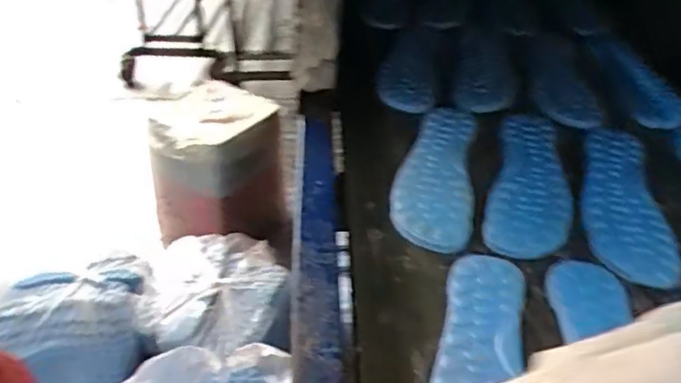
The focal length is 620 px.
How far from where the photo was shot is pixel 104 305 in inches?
45.16

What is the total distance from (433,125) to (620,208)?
0.228 metres

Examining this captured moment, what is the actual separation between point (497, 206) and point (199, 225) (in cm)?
96.2

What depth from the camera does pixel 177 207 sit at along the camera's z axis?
1.456 m

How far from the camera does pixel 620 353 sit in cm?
27.6

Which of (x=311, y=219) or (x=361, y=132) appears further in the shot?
(x=361, y=132)

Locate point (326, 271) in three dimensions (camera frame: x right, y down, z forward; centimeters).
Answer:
(-1.3, 7.3, 56.6)

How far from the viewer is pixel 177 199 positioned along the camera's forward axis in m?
1.445

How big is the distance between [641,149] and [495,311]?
0.323m

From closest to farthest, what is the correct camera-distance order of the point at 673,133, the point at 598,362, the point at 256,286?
the point at 598,362
the point at 673,133
the point at 256,286

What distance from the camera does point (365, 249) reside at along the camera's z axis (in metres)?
0.593

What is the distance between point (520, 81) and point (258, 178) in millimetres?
713

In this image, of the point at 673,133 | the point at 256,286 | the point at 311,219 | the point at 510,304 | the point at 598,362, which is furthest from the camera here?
the point at 256,286

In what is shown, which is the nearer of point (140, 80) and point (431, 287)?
point (431, 287)

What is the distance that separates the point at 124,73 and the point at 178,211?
85.7 centimetres

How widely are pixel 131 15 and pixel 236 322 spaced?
1343 millimetres

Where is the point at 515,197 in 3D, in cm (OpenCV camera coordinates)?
(18.1, 0.6, 63.8)

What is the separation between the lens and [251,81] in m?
2.035

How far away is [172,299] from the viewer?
1189 mm

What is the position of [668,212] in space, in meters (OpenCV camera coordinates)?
(0.334, 0.022, 0.630)

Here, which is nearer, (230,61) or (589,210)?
(589,210)

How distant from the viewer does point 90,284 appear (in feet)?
3.860

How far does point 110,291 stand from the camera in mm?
1173
